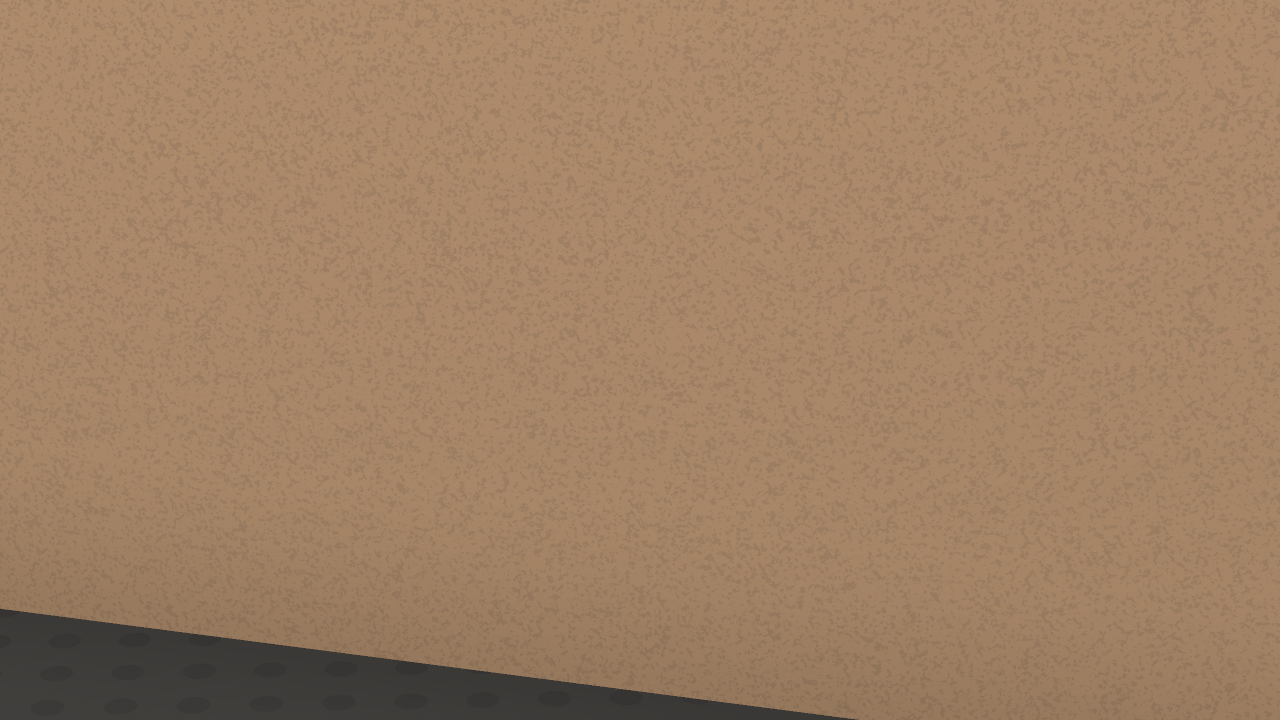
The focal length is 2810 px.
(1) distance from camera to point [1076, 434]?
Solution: Depth: 55cm.
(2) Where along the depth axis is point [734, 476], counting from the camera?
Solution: Maybe 57cm.
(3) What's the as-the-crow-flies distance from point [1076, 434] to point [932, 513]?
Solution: roughly 3cm
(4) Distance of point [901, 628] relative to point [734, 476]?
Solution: Looks like 5cm.
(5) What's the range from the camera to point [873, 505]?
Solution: Looks like 56cm.
